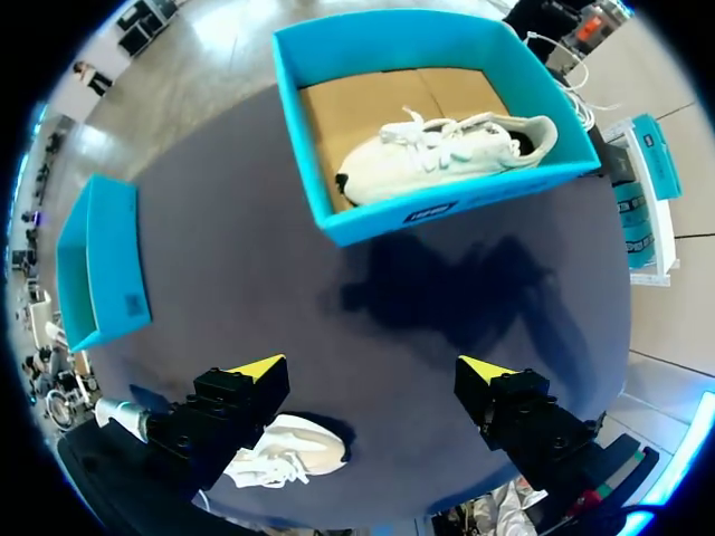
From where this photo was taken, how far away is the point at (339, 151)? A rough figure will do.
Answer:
Around 299mm
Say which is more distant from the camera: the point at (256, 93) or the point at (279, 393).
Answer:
The point at (256, 93)
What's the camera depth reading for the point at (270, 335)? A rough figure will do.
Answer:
Around 306mm
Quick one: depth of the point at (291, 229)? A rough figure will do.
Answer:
Around 303mm
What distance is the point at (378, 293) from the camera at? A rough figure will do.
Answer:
Around 310mm
